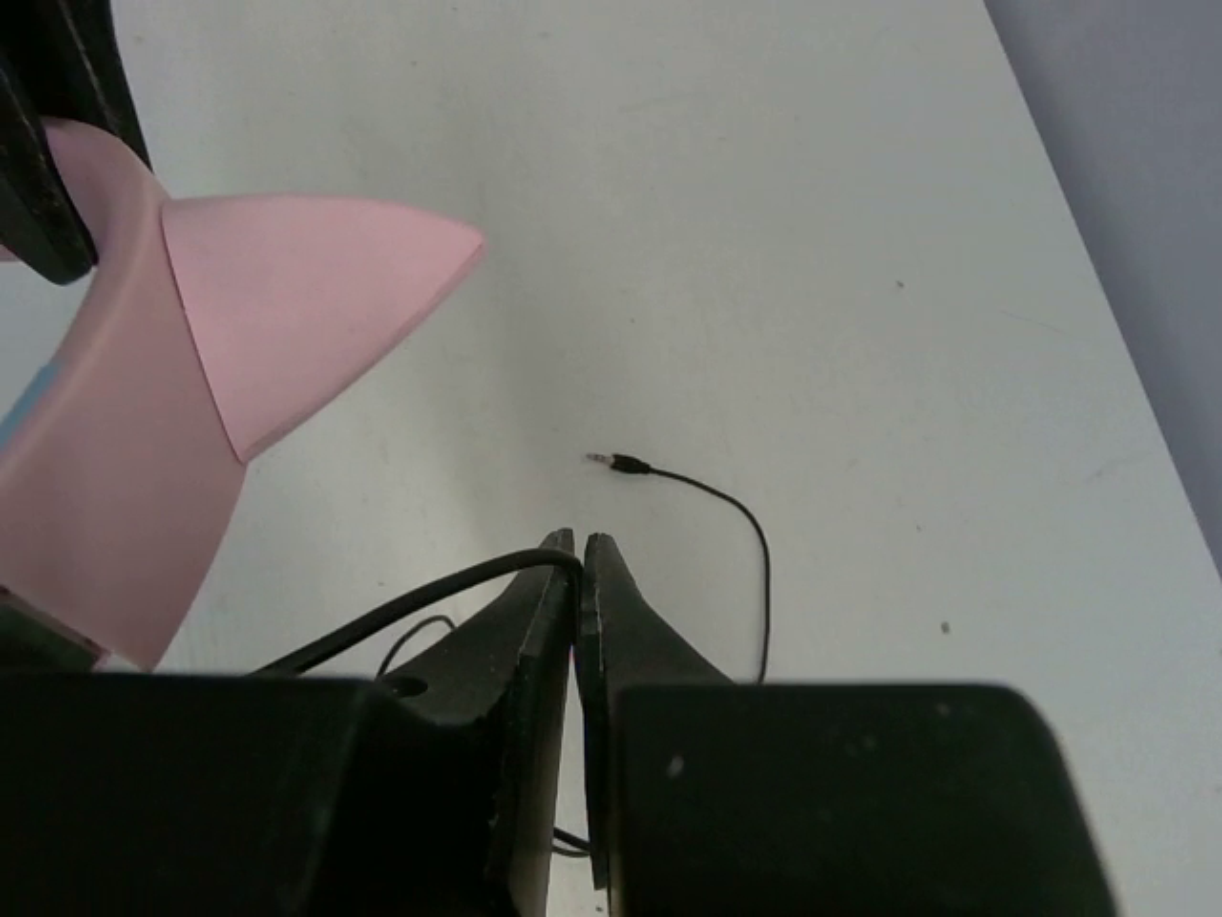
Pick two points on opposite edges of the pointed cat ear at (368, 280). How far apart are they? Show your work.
Real size: about 4.7 cm
Opposite edges: (193, 336), (482, 245)
Apparent size = sqrt((482 - 193)^2 + (336 - 245)^2) = 303 px
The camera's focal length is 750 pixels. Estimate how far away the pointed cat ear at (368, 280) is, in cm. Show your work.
Depth = focal length * real size / apparent size = 750 * 4.7 / 303 = 11.6 cm
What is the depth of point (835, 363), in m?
0.432
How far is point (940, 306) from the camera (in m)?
0.465
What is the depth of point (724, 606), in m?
0.375
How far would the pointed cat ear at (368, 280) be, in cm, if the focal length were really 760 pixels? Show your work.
Depth = focal length * real size / apparent size = 760 * 4.7 / 303 = 11.8 cm
